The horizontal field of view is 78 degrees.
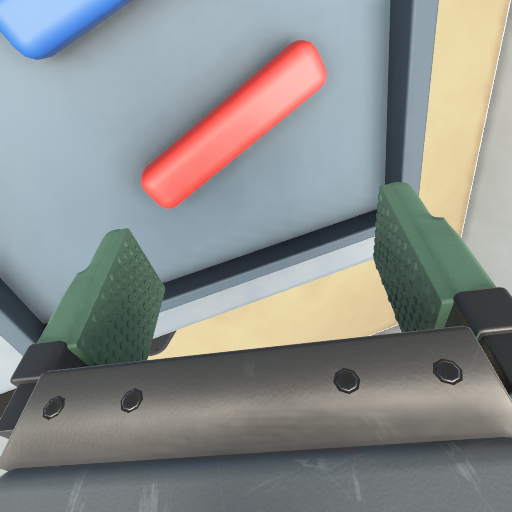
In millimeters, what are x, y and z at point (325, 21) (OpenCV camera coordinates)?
(38, -129, 175)

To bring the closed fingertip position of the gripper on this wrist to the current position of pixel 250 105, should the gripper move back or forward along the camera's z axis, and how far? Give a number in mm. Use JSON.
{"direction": "forward", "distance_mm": 34}

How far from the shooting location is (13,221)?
0.615ft

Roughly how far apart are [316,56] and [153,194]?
4.42 inches

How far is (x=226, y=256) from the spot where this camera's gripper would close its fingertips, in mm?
112

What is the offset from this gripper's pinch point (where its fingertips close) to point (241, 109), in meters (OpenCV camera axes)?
(-0.008, -0.071, 0.034)

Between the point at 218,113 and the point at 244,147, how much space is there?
22 mm

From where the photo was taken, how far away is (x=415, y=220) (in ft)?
0.311

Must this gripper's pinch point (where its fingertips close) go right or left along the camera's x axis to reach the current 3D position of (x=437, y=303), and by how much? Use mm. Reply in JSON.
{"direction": "right", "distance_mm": 44}

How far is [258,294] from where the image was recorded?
0.305 meters

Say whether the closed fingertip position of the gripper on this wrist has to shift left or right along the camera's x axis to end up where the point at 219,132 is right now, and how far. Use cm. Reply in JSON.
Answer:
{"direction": "left", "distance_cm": 2.0}

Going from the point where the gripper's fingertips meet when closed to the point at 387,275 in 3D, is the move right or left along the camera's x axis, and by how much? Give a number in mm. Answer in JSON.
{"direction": "right", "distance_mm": 49}

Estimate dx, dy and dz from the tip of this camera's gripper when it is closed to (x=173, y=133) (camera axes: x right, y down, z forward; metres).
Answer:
(-0.048, -0.066, 0.053)

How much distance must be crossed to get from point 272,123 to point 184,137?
49 mm

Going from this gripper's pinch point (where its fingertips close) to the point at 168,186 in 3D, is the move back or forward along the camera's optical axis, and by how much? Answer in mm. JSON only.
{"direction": "forward", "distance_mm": 45}

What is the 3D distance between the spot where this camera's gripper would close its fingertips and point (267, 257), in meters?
0.106

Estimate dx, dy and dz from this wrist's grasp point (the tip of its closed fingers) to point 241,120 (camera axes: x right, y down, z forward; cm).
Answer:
(-0.8, -6.7, 3.7)

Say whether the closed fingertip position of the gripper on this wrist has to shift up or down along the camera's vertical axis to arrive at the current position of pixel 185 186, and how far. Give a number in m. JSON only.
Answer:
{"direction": "up", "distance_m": 0.034}

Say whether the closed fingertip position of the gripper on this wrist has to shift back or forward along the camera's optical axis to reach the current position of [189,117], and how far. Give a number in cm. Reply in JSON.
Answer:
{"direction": "forward", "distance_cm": 5.1}

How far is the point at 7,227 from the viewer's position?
18.8cm
